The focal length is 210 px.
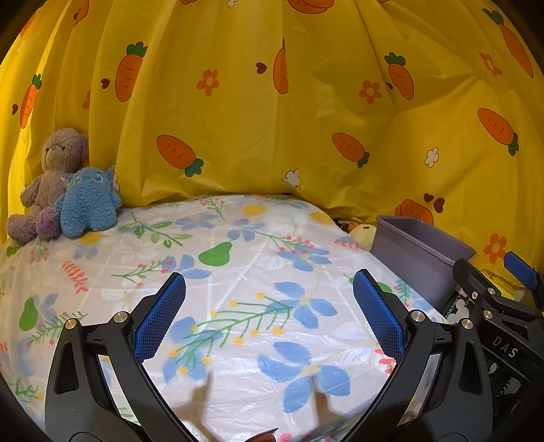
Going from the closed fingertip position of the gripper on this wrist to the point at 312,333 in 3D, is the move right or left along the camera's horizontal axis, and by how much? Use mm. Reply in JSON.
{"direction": "right", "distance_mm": 56}

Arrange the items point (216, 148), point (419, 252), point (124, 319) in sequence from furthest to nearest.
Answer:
1. point (216, 148)
2. point (419, 252)
3. point (124, 319)

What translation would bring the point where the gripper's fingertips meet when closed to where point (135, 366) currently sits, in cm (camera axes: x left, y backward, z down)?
(4.2, 8.9, 1.2)

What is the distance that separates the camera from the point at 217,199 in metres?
0.58

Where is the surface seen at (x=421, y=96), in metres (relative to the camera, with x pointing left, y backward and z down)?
(-0.493, -0.449, -0.392)

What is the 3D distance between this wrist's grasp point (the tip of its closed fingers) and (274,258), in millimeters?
262

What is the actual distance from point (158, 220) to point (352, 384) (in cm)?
51.9

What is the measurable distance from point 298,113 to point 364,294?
578mm

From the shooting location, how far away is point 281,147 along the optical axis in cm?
53.1

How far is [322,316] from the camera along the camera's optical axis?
10.33 inches

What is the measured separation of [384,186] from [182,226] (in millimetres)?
700

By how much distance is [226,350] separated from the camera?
0.20 m

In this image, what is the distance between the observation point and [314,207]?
2.021 feet

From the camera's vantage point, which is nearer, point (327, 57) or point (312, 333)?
point (312, 333)

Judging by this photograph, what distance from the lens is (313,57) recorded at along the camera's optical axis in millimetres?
511

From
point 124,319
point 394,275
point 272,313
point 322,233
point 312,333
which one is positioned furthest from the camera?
point 322,233

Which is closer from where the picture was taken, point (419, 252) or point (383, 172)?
point (419, 252)

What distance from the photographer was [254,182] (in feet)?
1.96

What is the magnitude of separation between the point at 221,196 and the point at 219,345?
461mm

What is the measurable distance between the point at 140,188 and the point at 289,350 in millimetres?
500

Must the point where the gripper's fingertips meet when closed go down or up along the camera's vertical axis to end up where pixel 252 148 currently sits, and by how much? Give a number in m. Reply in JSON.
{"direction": "up", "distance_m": 0.217}

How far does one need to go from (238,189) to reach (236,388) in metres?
0.53

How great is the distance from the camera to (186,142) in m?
0.55

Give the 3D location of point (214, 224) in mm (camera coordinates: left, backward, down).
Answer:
(134, -491, 20)

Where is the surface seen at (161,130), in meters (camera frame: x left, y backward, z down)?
(0.306, -0.494, -0.246)

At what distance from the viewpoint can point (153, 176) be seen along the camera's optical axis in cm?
51.4
